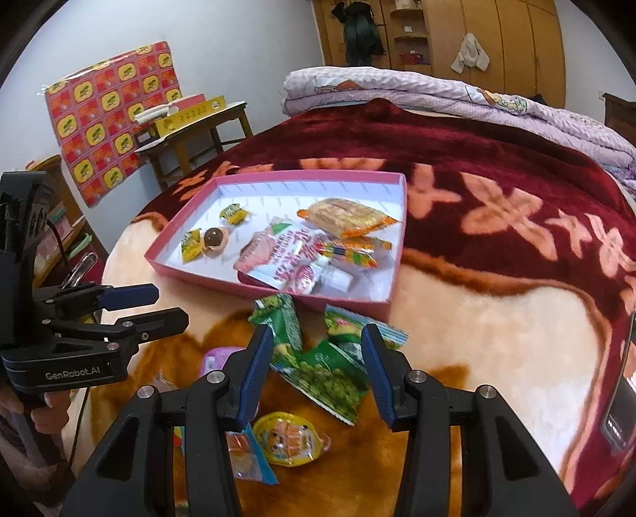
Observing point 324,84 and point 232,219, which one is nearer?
point 232,219

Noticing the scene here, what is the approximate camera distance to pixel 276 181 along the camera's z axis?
0.32 m

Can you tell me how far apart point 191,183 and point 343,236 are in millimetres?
417

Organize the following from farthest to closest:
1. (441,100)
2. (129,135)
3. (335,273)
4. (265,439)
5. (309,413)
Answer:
(129,135) > (441,100) > (335,273) > (309,413) > (265,439)

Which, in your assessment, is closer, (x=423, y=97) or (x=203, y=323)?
(x=203, y=323)

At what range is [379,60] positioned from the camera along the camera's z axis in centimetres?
224.3

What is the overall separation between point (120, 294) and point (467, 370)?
277 millimetres

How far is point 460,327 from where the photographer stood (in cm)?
16.2

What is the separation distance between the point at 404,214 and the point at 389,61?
3352 millimetres

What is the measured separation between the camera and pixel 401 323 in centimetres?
17.8

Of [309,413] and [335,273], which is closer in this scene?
[309,413]

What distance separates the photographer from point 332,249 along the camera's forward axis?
193 millimetres

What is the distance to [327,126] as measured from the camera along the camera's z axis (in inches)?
23.49

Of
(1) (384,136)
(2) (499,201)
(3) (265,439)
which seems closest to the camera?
(3) (265,439)

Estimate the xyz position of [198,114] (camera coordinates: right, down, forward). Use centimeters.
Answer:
(-66.6, -84.2, 104.1)

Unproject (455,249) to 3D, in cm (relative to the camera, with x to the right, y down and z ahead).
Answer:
(13.3, -1.7, 21.1)

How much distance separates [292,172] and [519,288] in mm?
292

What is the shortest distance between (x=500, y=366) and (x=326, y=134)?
22.30 inches

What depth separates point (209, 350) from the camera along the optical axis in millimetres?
171

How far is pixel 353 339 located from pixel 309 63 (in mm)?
3381

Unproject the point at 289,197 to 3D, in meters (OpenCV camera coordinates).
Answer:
(-0.038, -0.092, 0.314)

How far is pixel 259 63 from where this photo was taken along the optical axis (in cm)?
165.0

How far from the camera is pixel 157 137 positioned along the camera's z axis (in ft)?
2.98
